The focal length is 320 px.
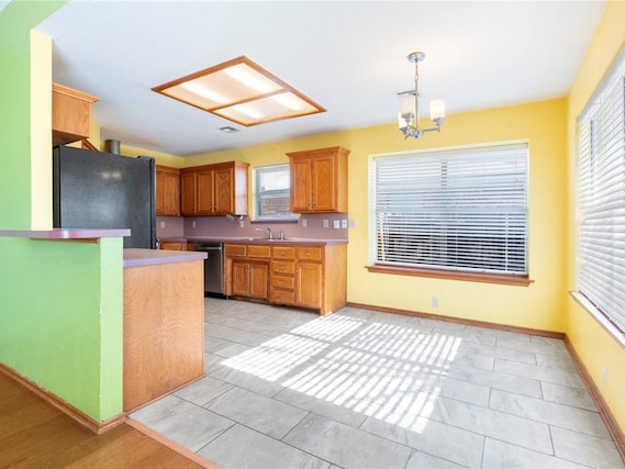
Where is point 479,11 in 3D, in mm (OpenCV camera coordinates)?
(1041, -1390, 1960)

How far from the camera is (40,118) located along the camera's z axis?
218cm

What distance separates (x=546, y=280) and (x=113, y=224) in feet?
14.0

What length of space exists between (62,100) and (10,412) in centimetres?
219

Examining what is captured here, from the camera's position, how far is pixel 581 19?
79.7 inches

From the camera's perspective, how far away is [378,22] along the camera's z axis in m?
2.07

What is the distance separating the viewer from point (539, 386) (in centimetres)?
221

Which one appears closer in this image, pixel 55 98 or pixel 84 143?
pixel 55 98

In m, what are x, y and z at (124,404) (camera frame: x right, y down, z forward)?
(-1.10, 1.00, 1.88)

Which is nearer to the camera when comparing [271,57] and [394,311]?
[271,57]

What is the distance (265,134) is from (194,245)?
7.05 feet

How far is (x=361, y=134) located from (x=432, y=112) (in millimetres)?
2030

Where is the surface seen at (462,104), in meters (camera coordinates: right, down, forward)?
(1.64, -1.41, 3.43)

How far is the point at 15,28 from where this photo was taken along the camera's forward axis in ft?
7.49

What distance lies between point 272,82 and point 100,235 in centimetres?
209

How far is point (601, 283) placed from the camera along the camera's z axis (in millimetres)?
2171

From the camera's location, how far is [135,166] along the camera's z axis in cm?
303

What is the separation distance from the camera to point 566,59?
2502 millimetres

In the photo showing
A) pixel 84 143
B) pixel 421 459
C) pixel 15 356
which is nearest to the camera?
pixel 421 459

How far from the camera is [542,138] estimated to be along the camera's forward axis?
3.28 metres

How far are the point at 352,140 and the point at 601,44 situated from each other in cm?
273

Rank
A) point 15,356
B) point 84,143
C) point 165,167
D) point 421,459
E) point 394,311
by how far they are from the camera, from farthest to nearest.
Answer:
1. point 165,167
2. point 394,311
3. point 84,143
4. point 15,356
5. point 421,459

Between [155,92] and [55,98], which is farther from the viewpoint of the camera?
[155,92]
